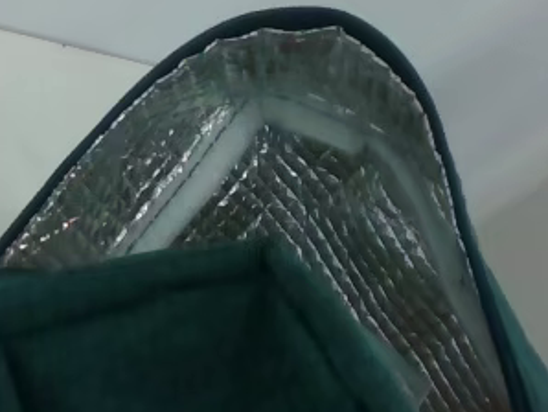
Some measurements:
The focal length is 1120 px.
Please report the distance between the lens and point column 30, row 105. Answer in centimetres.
52.1 centimetres
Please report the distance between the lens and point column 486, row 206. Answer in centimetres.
146.1 centimetres
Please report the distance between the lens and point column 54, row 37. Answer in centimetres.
56.7 centimetres
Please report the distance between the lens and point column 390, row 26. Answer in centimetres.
76.8 centimetres
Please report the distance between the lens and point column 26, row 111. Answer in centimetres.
51.4 centimetres
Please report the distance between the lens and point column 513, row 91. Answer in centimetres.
105.1 centimetres
